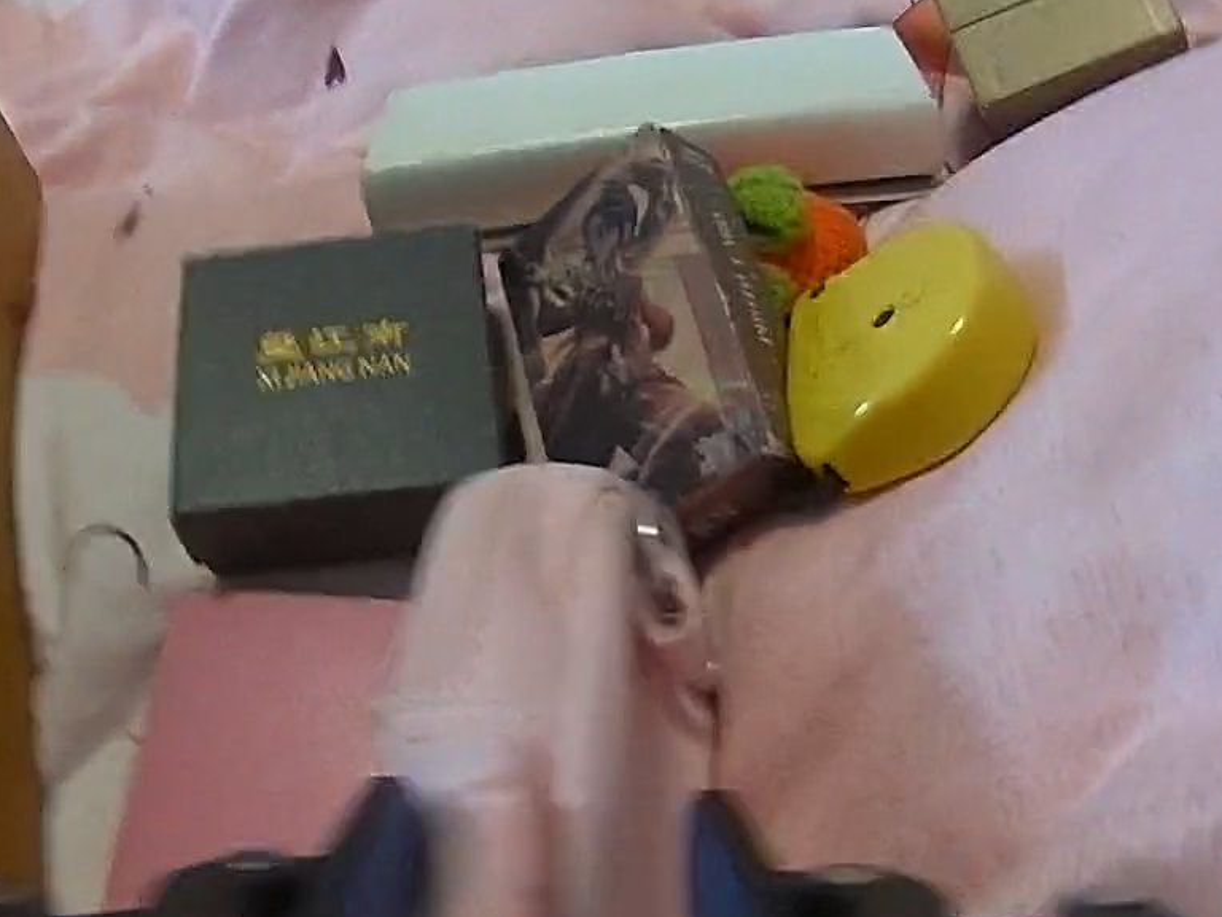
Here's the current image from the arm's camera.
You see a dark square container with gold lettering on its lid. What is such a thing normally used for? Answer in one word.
Storage
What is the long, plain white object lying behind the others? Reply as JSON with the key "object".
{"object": "box"}
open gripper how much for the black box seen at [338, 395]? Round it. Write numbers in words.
Eight centimetres
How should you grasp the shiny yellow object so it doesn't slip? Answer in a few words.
Firmly but gently, by its sides
